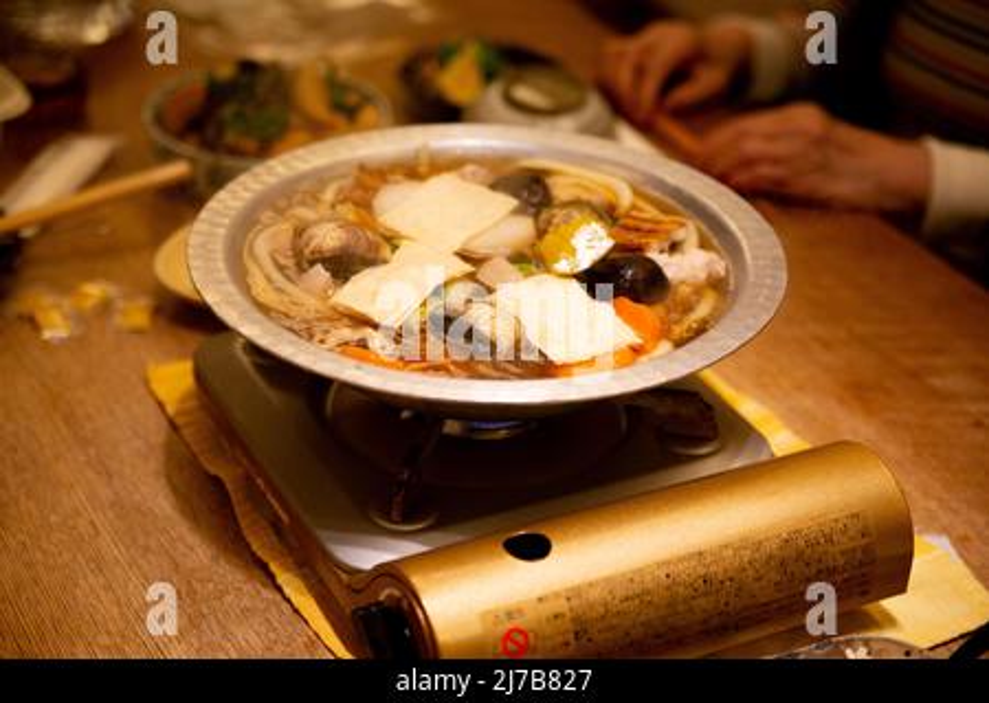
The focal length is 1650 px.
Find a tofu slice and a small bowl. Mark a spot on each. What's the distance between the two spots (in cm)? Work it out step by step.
Tofu slice: pixel (563, 319), depth ≈ 79.1 cm
Small bowl: pixel (218, 161), depth ≈ 107.4 cm
Offset in the image plane ≈ 23.9 cm
Depth offset = 107.4 - 79.1 = 28.3 cm
Total distance = sqrt(offset in the image plane^2 + depth offset^2) = sqrt(23.9^2 + 28.3^2) = 37.0 cm
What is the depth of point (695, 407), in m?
0.837
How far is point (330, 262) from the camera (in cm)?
82.6
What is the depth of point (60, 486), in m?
0.870
